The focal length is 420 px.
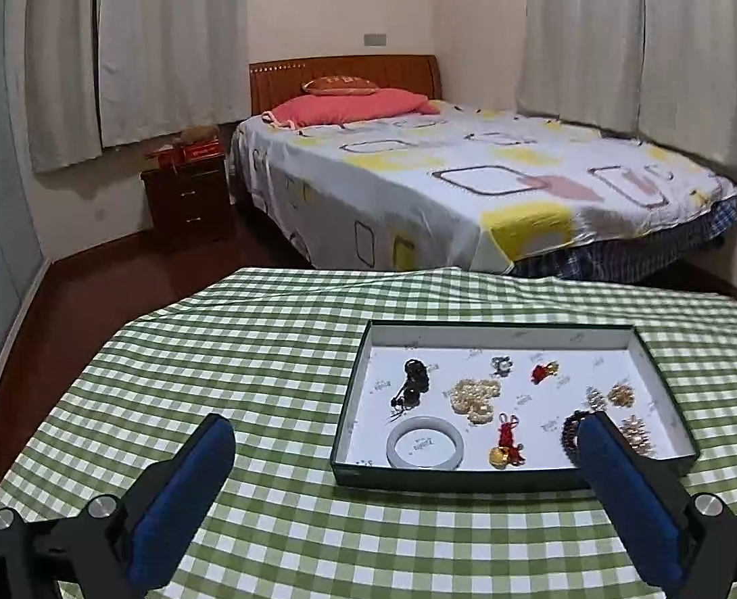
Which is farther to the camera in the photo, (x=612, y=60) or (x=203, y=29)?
(x=203, y=29)

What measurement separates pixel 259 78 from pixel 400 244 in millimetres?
1935

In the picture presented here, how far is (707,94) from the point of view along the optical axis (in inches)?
43.34

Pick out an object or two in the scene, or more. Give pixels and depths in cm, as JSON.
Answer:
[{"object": "tray", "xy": [514, 477], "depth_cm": 29.4}]

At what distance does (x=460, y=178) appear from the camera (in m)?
0.885

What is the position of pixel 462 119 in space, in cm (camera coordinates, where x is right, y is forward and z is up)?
(46.6, 196.8, 93.0)

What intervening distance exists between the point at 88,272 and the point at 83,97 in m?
0.994

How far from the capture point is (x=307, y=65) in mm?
2306

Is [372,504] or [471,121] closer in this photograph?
[372,504]

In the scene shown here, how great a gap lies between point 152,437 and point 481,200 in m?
0.667

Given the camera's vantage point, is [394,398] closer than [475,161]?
Yes

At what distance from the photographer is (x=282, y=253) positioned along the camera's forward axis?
2002 millimetres

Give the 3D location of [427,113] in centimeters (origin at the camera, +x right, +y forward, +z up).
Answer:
(32.6, 223.4, 108.2)

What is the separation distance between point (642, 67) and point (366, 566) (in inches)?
82.03

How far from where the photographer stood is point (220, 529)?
0.971 ft

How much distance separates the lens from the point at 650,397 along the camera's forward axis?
374 mm

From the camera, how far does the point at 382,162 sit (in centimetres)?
105.5

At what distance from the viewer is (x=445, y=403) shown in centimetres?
41.2
